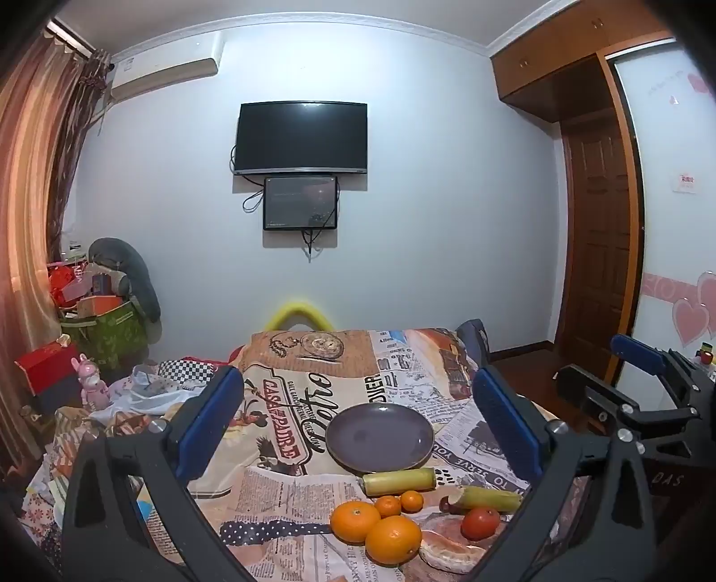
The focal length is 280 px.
1. Compute the depth of the surface at <326, 114> in camera coordinates. Give it in metres. Answer in a sentence.
It's roughly 1.29m from the lens.
2. Quick check: how far is the surface at <360, 156> from the surface at <185, 276> in metres? Tell me briefly.
1.21m
3. I need to know which is nearer the camera, the surface at <140, 261> or the surface at <557, 249>. Answer in a sentence.
The surface at <140, 261> is closer to the camera.
